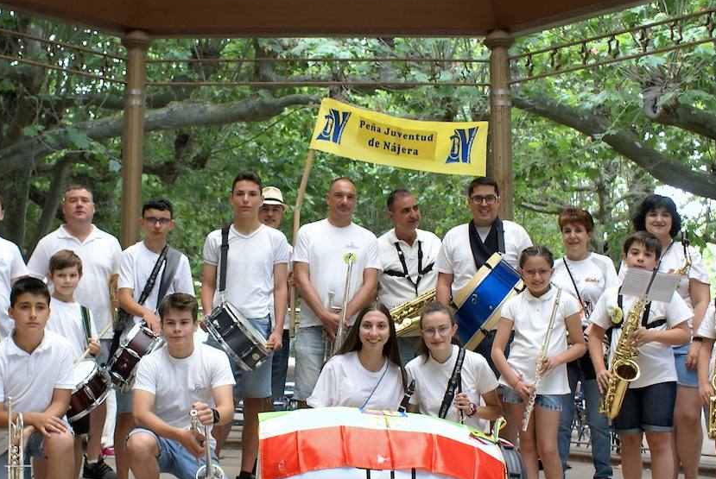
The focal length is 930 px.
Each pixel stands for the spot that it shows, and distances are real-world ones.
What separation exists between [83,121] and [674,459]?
885 cm

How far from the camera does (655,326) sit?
233 inches

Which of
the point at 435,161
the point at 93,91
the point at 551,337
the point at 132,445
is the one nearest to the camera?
the point at 132,445

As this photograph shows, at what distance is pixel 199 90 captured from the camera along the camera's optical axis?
1359 cm

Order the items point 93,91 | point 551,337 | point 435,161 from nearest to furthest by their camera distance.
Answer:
1. point 551,337
2. point 435,161
3. point 93,91

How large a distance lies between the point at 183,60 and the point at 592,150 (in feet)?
28.6

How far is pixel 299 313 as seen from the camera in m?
6.60

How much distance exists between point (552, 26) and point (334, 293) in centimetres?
334

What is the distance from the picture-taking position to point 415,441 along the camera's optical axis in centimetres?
399

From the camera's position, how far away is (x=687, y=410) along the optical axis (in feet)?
20.1

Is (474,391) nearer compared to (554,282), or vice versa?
(474,391)

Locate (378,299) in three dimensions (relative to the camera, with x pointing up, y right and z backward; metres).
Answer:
(-0.43, 0.14, -6.69)

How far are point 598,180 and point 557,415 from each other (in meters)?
13.9

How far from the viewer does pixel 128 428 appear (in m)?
6.07

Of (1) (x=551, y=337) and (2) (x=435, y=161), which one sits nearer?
(1) (x=551, y=337)

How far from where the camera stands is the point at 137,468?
16.5 feet

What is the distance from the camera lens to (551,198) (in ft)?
72.2

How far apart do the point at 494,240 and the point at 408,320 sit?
814 mm

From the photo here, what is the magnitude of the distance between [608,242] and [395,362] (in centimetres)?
1426

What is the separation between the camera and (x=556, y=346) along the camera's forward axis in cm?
591

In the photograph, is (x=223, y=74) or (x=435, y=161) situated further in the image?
(x=223, y=74)

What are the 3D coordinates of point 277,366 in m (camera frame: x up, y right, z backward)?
(-0.89, -0.56, -6.48)

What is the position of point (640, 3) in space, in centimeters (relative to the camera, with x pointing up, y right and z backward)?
(185, 221, -760)
